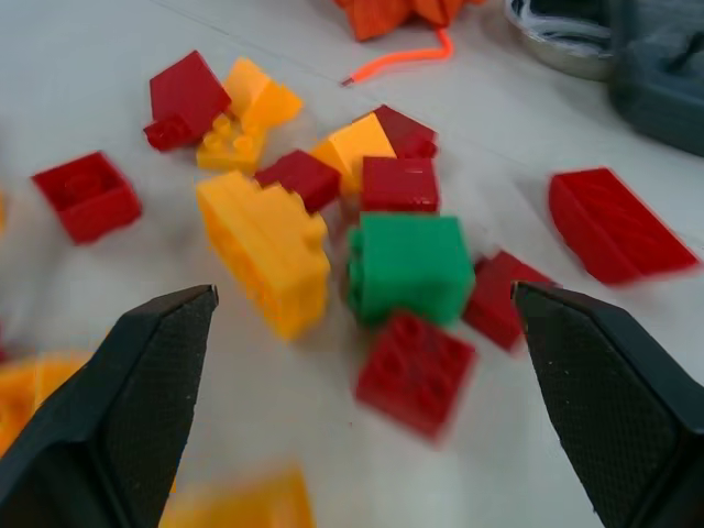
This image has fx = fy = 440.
Measure how far the green block at [409, 265] and pixel [416, 472] are from each other.
Answer:
2.7 inches.
How far into the scene is pixel [416, 472], counting from the camera?
Answer:
5.6 inches.
How far is the green block at [409, 265] from me, looking through this camera?
Answer:
6.1 inches.
What is the depth value of pixel [602, 293]?
Answer:
7.5 inches.
How much is the distance from pixel [602, 293] to pixel [189, 164]?
Answer:
8.1 inches.
